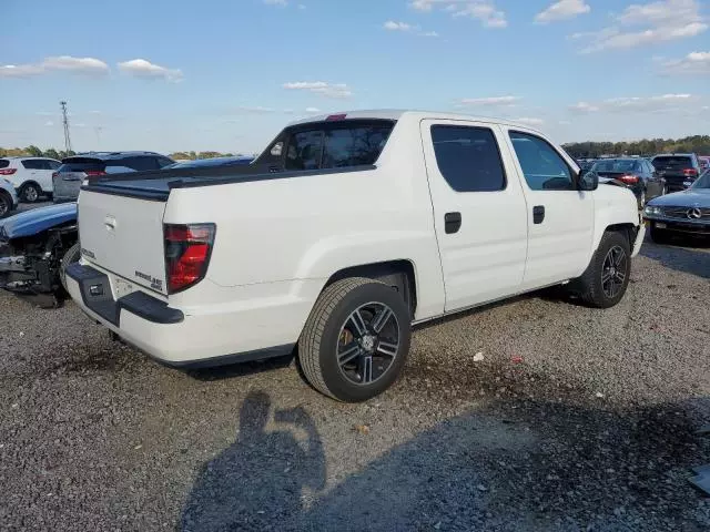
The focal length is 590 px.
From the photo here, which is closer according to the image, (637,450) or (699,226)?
(637,450)

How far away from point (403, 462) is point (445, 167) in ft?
6.88

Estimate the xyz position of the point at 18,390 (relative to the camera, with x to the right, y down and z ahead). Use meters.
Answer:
(-2.38, 0.88, 4.14)

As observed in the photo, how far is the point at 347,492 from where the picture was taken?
295 cm

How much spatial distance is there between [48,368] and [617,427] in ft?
13.5

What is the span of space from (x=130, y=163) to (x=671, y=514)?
1493 centimetres

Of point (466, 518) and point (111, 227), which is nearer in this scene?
point (466, 518)

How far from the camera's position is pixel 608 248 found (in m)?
5.83

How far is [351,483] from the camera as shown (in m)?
3.02

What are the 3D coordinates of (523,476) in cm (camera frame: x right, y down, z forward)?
(88, 110, 306)

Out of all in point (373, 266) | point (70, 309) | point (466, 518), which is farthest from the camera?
point (70, 309)

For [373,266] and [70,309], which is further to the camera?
[70,309]

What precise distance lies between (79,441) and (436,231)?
8.55 feet

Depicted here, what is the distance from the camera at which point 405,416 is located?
3754 millimetres

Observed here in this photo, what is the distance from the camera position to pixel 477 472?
3104 millimetres

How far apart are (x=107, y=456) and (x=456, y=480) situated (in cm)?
193

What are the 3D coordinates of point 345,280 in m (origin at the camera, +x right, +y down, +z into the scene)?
(-0.06, 0.10, 3.75)

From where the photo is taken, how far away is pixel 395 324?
13.0ft

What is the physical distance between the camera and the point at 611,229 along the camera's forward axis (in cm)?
608

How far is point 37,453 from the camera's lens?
331 centimetres

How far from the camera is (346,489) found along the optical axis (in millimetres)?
2973

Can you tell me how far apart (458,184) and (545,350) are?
1.68 m

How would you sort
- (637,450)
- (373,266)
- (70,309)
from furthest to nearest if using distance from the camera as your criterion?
(70,309)
(373,266)
(637,450)
